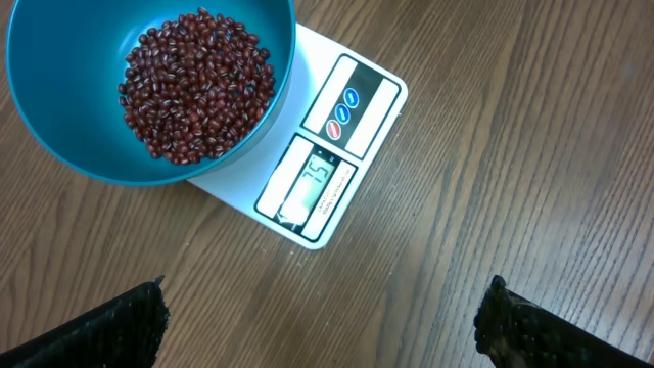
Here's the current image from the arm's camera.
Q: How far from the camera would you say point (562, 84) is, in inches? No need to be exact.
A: 11 inches.
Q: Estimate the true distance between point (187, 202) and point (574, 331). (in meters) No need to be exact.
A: 0.27 meters.
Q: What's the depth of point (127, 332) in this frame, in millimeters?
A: 79 millimeters.
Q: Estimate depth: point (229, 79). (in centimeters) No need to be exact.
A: 24 centimeters.
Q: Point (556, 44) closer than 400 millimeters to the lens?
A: Yes.
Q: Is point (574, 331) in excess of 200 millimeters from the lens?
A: No.
